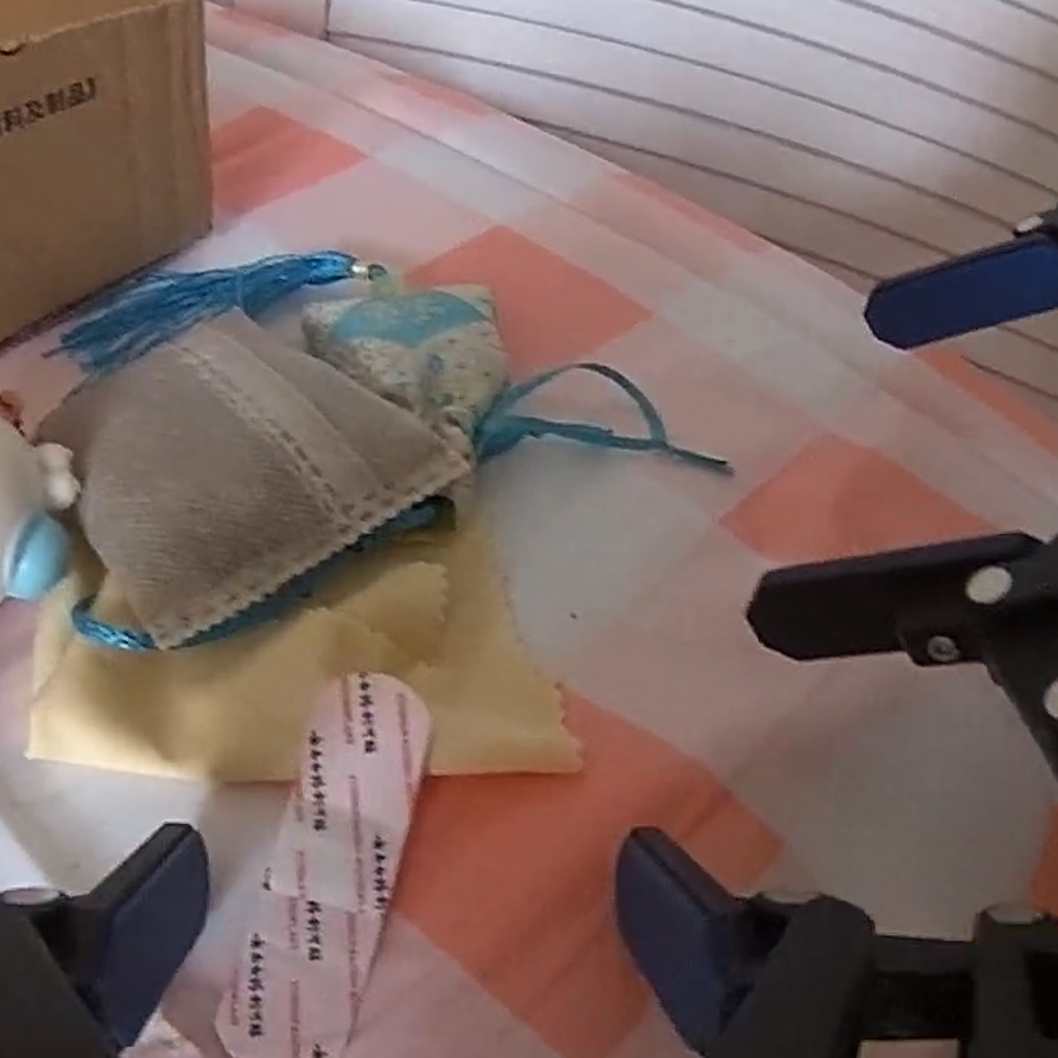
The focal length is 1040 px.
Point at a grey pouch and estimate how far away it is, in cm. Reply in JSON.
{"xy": [233, 473], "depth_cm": 19.0}
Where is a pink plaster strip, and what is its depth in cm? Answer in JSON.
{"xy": [331, 862], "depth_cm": 16.3}
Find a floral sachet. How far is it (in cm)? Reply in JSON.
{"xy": [414, 349], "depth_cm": 21.8}
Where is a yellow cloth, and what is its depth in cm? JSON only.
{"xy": [459, 669], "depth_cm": 18.9}
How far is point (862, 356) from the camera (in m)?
0.27
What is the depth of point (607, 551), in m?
0.21
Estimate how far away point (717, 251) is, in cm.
29.9
